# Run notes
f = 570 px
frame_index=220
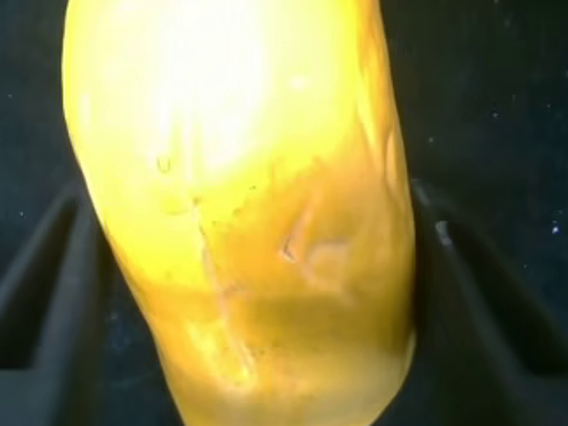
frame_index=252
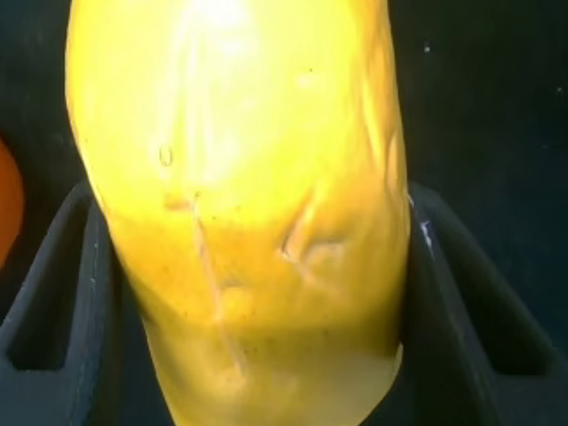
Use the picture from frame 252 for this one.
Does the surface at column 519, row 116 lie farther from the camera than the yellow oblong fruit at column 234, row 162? yep
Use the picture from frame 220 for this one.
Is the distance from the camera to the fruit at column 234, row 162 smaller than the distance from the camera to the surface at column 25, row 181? yep
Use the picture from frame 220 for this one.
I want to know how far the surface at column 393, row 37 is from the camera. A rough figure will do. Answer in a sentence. The camera is separated from the surface at column 393, row 37 by 126 mm.
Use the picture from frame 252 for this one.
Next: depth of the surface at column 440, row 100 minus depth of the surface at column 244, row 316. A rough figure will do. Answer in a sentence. Compared with the surface at column 244, row 316, the surface at column 440, row 100 is farther from the lens by 101 mm.
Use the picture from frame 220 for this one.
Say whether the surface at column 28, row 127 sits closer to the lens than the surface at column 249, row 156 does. nope
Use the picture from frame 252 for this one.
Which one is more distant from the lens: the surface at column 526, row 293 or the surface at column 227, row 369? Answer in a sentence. Measured from the camera, the farther of the surface at column 526, row 293 and the surface at column 227, row 369 is the surface at column 526, row 293.
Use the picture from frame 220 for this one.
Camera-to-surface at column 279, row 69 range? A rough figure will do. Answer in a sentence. Along the camera's viewing axis, the surface at column 279, row 69 is 87 mm out.
